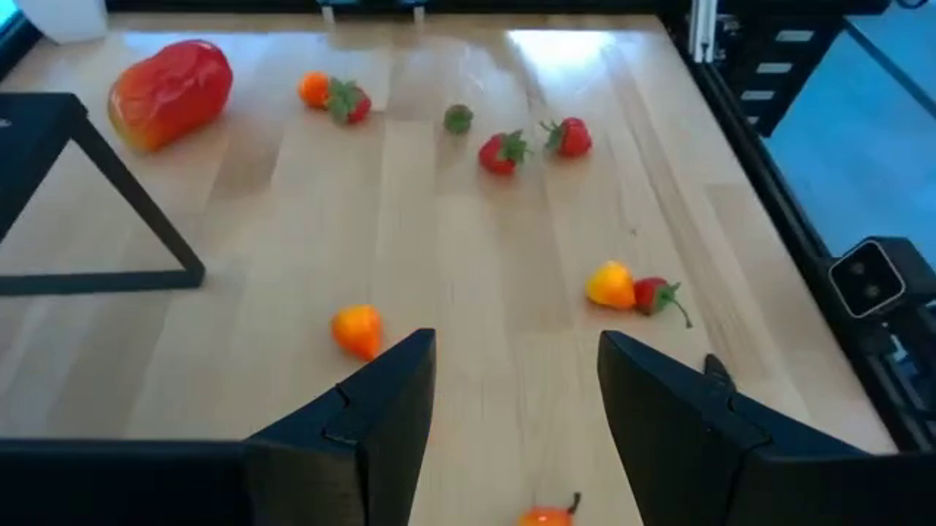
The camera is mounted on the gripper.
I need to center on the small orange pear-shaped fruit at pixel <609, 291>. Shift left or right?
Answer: right
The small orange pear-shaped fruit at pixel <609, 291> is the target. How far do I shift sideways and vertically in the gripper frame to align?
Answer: right by 8.3 centimeters / down by 7.0 centimeters
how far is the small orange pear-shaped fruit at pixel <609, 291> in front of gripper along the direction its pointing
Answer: 20.3 centimeters
